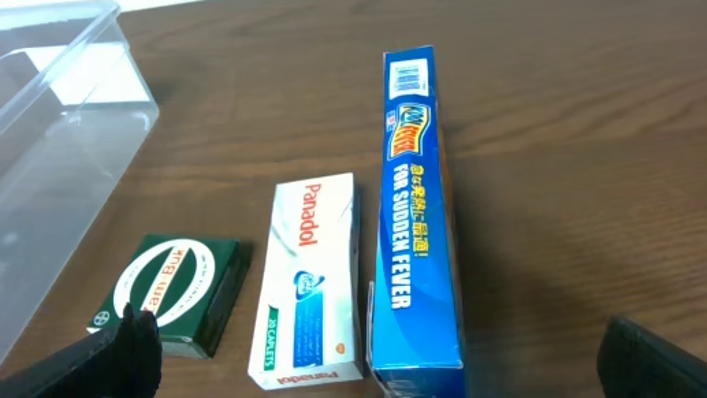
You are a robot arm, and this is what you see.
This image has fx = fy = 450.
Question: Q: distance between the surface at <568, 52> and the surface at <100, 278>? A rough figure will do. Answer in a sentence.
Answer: Measured point to point, the surface at <568, 52> and the surface at <100, 278> are 40 cm apart.

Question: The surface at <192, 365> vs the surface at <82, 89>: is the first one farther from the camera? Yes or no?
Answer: No.

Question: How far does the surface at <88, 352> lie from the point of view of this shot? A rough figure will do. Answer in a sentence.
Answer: The estimated depth of the surface at <88, 352> from the camera is 8 cm.

